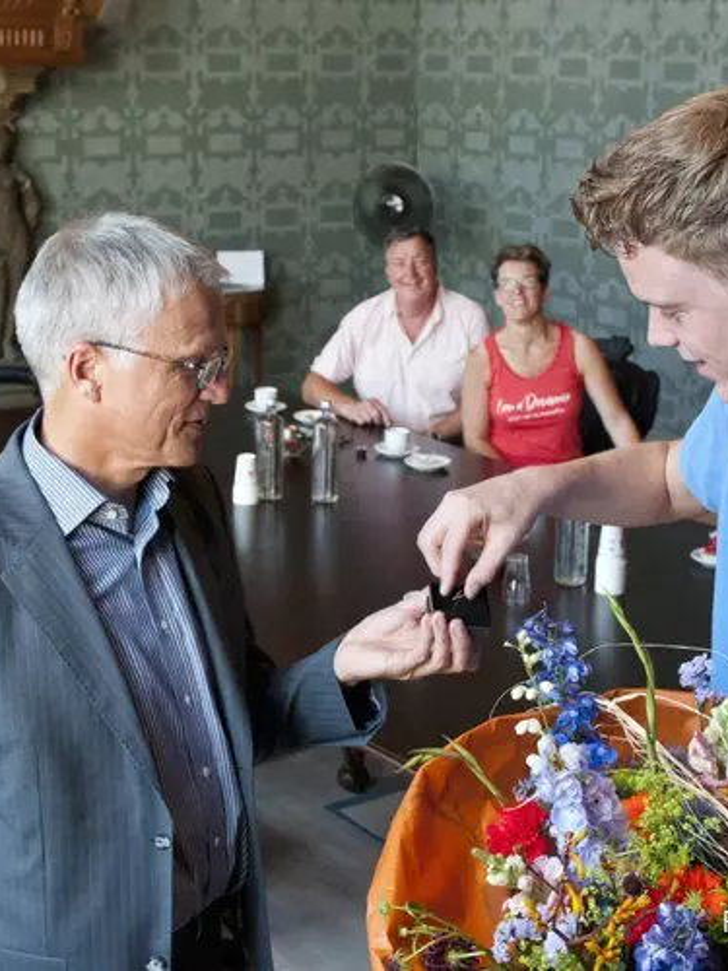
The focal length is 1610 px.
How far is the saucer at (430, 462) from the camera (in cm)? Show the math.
Opposite edges: (403, 460), (451, 464)
Actual span ~ 14.5 cm
Apparent span = sqrt((451 - 403)**2 + (464 - 460)**2) = 48 px
Distance from the camera = focal length * actual span / apparent span = 1610 * 14.5 / 48 = 486.4 cm
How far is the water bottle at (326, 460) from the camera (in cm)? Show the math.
Opposite edges: (324, 403), (324, 504)
Actual span ~ 28.6 cm
Apparent span = 504 - 403 = 101 px
Distance from the camera = focal length * actual span / apparent span = 1610 * 28.6 / 101 = 455.9 cm
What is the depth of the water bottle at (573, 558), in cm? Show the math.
Opposite edges: (572, 520), (569, 588)
Actual span ~ 15.9 cm
Apparent span = sqrt((572 - 569)**2 + (588 - 520)**2) = 68 px
Distance from the camera = focal length * actual span / apparent span = 1610 * 15.9 / 68 = 376.5 cm
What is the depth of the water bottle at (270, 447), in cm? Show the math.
Opposite edges: (274, 403), (274, 501)
Actual span ~ 27.9 cm
Apparent span = 501 - 403 = 98 px
Distance from the camera = focal length * actual span / apparent span = 1610 * 27.9 / 98 = 458.4 cm
